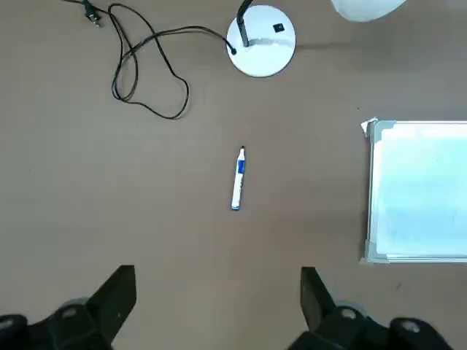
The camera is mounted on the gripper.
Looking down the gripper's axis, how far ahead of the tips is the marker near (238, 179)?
Looks like 17.4 in.

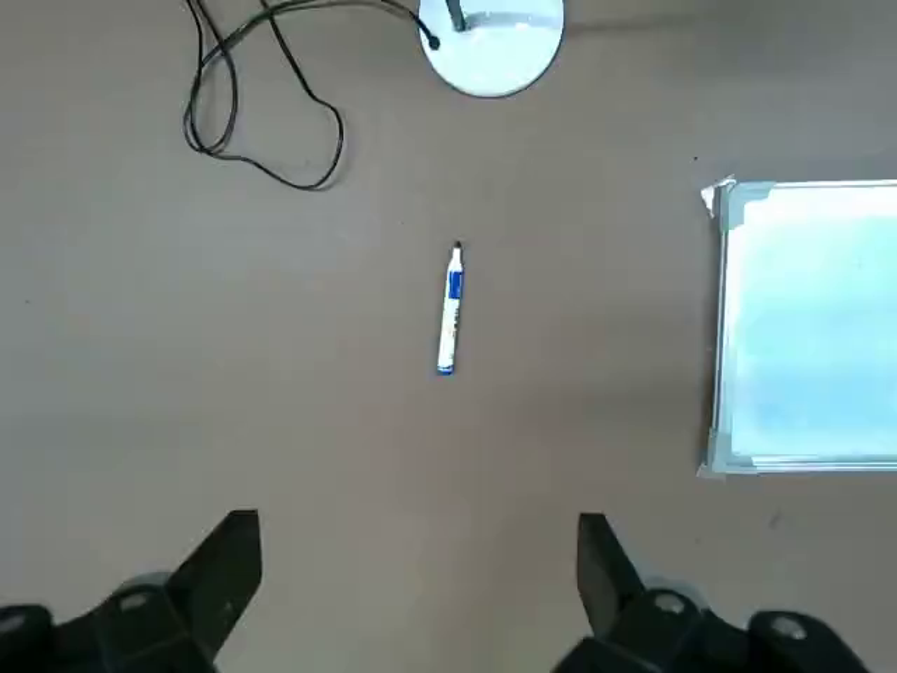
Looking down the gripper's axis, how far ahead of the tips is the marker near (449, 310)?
Looks like 16.2 in.

